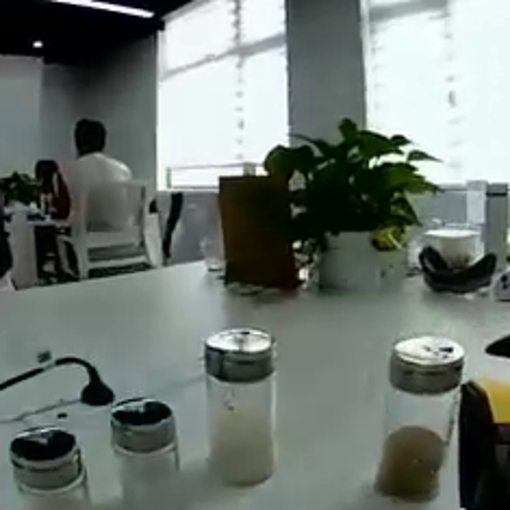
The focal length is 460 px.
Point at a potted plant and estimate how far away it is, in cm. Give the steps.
Pixel: (352, 183)
Edges: (338, 137), (390, 266)
Size in the image = sqrt((390 - 338)**2 + (266 - 137)**2) = 139 px
Actual size ~ 30.2 cm
Depth = focal length * actual size / size in the image = 460 * 30.2 / 139 = 99.9 cm
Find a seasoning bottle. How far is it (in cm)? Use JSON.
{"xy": [241, 396], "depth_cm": 31.0}
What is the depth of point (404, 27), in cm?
251.1
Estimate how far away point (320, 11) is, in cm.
293.6
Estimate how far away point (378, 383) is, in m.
0.489
